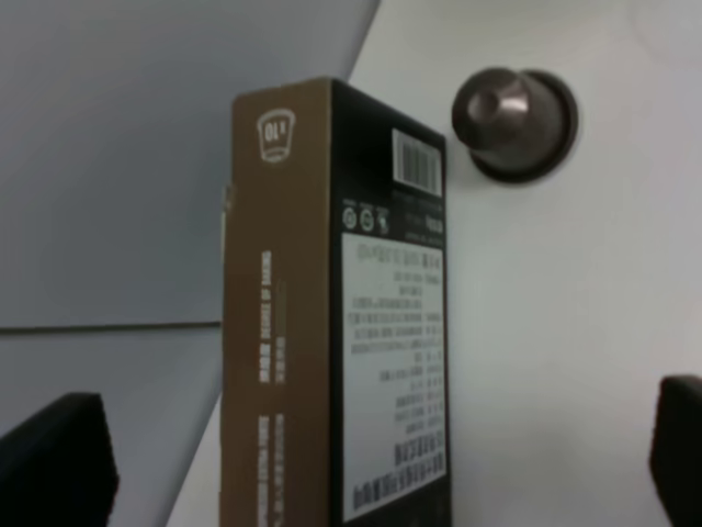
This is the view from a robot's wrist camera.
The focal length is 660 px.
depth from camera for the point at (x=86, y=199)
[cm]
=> 18.8 centimetres
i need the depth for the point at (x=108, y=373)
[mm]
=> 220 millimetres
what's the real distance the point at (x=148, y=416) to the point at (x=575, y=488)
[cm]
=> 14.7 centimetres
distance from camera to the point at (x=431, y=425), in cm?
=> 19.1 centimetres
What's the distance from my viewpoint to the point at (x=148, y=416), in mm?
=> 242 millimetres
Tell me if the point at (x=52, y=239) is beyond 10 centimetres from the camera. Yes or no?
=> yes
